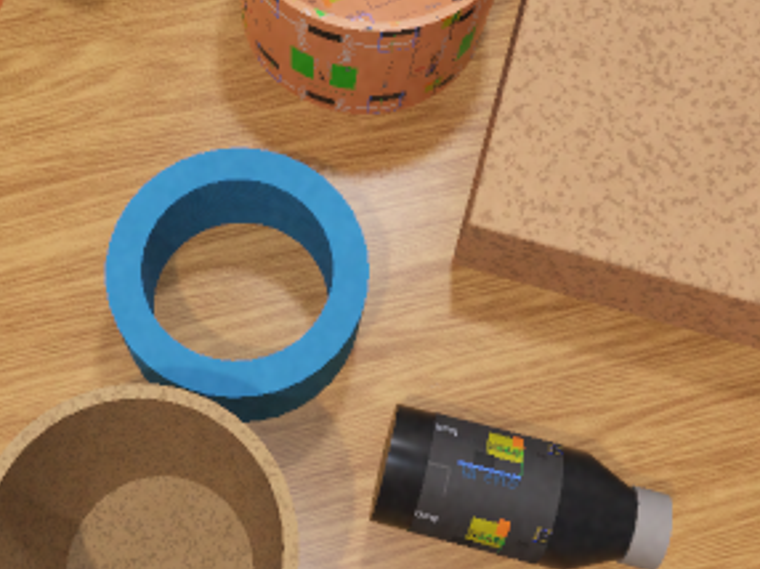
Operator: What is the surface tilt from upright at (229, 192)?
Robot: 1 degree
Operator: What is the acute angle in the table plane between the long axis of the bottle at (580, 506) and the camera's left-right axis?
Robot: 13 degrees
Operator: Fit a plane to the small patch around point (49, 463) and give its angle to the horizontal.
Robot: 86 degrees
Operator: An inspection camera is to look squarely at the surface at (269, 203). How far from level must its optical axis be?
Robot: 0 degrees
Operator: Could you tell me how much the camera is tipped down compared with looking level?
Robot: 71 degrees
